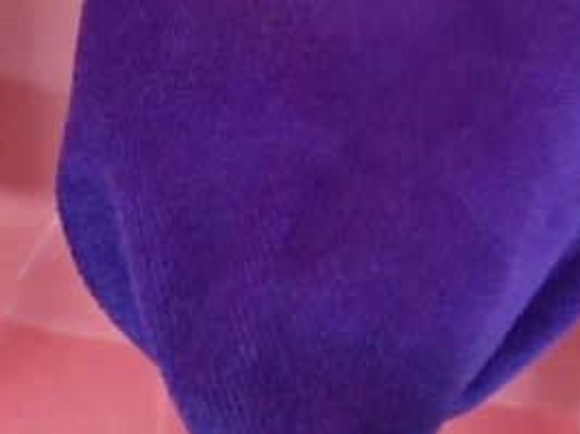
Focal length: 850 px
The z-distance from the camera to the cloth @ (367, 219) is 0.154 meters.
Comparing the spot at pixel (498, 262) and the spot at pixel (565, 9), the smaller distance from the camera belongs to the spot at pixel (498, 262).
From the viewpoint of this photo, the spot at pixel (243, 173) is 0.163 meters away.
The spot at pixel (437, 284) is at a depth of 0.147 meters.
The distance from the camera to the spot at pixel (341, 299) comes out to 0.144 meters.
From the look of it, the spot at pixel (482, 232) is 0.153 meters from the camera.
